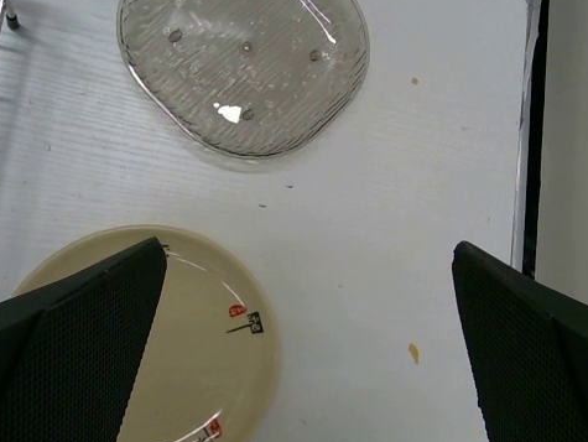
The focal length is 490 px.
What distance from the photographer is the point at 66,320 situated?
0.321 ft

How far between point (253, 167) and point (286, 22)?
0.10 m

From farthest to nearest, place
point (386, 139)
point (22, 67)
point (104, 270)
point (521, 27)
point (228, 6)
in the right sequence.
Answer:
point (521, 27) > point (386, 139) > point (228, 6) > point (22, 67) > point (104, 270)

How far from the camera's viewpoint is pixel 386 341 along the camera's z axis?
13.01 inches

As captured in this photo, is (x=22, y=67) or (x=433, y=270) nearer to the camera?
(x=22, y=67)

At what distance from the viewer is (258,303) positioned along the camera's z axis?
0.980 feet

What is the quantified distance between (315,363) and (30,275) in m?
0.17

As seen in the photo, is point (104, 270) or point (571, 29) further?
point (571, 29)

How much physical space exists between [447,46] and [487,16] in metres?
0.05

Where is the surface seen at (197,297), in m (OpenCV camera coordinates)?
(-0.057, 0.046, 0.299)

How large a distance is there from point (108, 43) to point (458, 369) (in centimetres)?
31.7

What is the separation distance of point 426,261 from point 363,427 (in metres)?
0.12

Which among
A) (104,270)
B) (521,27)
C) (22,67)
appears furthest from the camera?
(521,27)

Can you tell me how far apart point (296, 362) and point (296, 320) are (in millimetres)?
27

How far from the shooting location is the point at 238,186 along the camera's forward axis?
1.023 feet

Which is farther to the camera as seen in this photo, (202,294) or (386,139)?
(386,139)

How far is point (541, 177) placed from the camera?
15.44 inches

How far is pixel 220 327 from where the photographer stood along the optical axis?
301 mm

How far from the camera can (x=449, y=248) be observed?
0.34 m

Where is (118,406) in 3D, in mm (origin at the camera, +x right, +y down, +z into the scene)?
(-42, 45, 123)

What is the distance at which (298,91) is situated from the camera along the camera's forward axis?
317 mm

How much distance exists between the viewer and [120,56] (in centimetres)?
29.9

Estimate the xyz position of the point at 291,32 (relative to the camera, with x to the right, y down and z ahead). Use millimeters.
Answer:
(-1, -125, 318)
